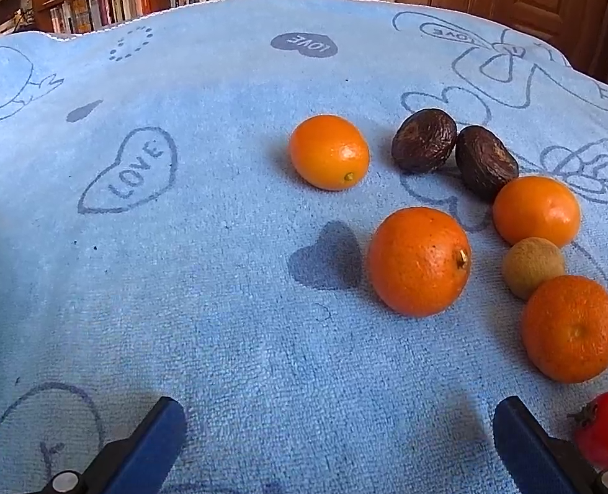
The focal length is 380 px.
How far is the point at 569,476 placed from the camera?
0.06 metres

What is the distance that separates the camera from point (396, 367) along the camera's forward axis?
0.405 feet

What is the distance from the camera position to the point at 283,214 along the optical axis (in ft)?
0.58

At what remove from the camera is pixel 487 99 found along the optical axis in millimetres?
272

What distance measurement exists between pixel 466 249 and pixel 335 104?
0.16 m

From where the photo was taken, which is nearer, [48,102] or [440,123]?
[440,123]

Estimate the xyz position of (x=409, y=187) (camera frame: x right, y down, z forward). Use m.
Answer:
(0.054, -0.032, 0.191)

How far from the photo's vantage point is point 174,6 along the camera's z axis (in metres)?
1.25

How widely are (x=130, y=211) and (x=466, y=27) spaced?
474 mm

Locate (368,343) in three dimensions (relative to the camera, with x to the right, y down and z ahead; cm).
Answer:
(2.3, 3.4, 13.0)

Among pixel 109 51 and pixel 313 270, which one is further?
pixel 109 51

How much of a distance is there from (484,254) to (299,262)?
8.3 cm

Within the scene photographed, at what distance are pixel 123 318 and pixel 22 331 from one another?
54mm

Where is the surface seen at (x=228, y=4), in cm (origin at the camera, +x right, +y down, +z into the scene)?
(-10.1, -31.2, 41.0)

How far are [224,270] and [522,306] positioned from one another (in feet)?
0.41

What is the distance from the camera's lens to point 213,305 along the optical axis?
0.14 metres

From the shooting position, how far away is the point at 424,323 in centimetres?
13.5

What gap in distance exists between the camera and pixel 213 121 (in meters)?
0.23

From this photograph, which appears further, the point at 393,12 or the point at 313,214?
the point at 393,12

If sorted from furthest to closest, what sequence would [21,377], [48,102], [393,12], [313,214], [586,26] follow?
[586,26]
[393,12]
[48,102]
[313,214]
[21,377]

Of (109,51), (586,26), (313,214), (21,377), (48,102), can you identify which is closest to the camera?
(21,377)

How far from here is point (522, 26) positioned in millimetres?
1040

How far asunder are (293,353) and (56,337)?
98 mm
